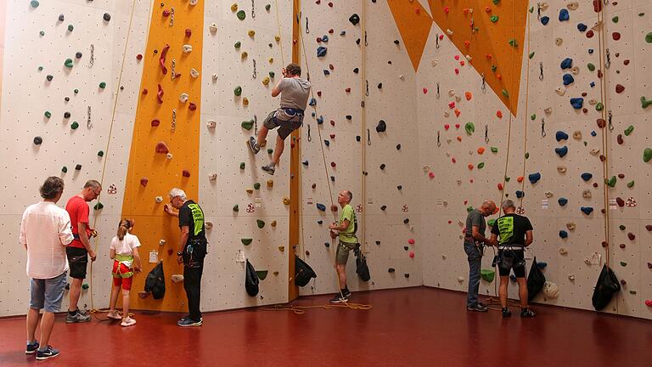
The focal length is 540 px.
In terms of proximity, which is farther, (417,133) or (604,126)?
(417,133)

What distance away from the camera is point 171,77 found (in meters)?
6.99

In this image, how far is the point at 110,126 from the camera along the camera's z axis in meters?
7.05

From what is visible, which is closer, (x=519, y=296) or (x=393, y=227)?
(x=519, y=296)

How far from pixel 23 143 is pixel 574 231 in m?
7.14

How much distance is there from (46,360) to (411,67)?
23.9 ft

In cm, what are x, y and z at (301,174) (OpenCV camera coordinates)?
(-38, -14, 836)

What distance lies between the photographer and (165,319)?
21.1 feet

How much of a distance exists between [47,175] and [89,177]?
1.56 feet

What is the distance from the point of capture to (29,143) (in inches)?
258

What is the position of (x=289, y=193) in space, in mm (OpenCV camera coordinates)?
(-507, 137, 7574)

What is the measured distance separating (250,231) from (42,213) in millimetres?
2959

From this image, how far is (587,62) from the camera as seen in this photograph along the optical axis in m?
7.20

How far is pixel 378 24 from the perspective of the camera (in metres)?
9.34

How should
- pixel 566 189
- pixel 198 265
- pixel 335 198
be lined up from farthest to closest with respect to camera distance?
pixel 335 198, pixel 566 189, pixel 198 265

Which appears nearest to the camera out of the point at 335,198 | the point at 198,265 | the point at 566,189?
the point at 198,265

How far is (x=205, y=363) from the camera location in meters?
4.59

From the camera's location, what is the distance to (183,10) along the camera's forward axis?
7.03 m

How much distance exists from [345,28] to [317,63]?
867 mm

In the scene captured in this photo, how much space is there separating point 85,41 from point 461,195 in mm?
5968

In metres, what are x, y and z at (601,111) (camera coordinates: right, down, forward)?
(3.60, -0.94, 7.05)

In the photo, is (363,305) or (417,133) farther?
(417,133)

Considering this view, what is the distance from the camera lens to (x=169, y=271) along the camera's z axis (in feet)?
22.3
